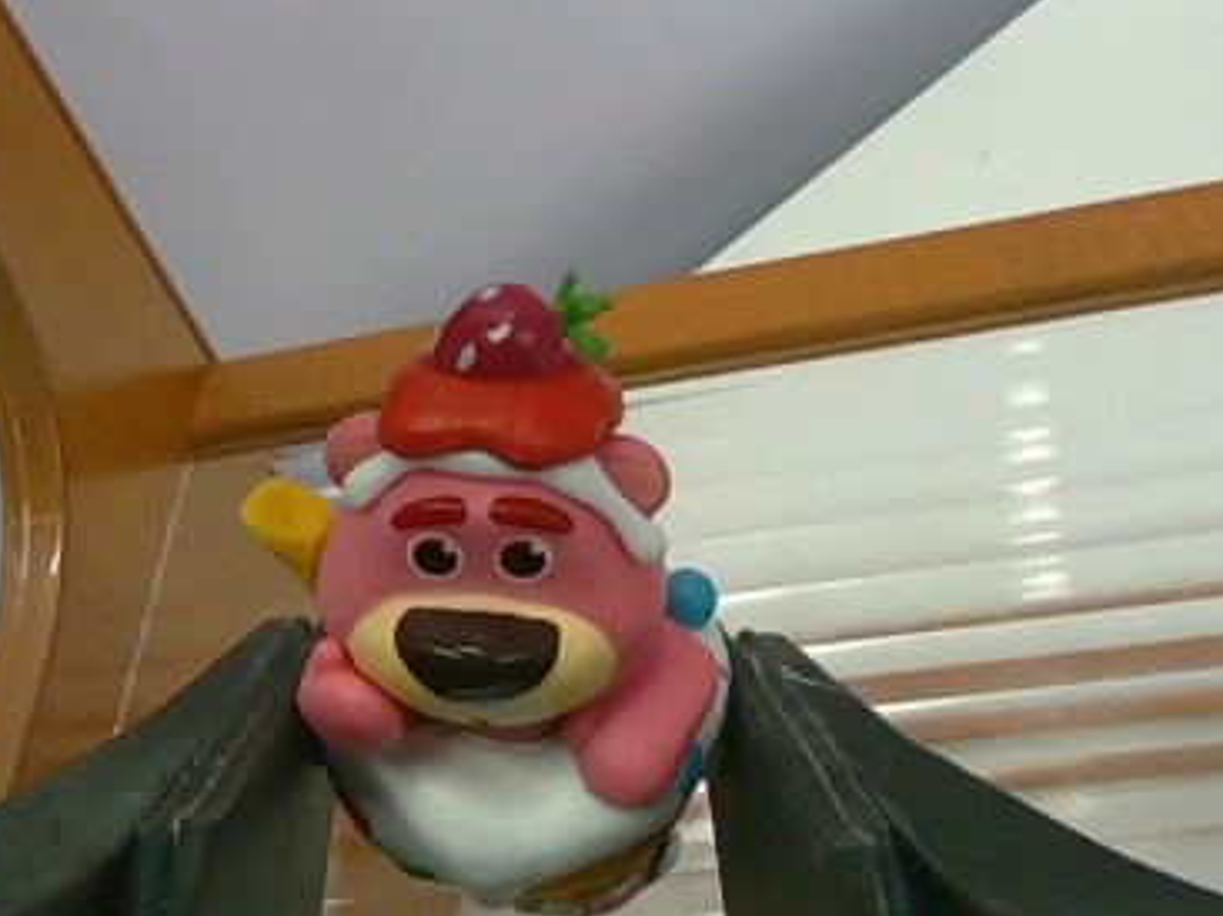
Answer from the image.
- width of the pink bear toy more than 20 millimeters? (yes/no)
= Yes.
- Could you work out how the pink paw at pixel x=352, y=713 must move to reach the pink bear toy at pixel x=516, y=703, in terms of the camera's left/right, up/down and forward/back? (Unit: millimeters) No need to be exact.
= right by 14 / up by 1 / back by 2
